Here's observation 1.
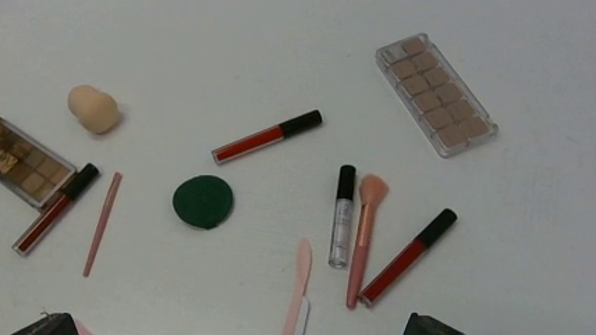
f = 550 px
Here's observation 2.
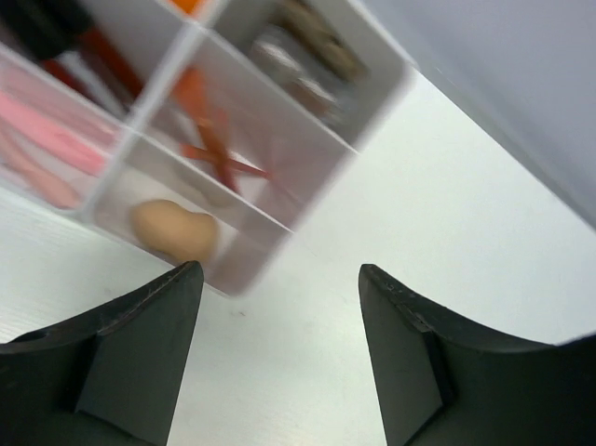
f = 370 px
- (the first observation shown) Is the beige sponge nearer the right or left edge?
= left
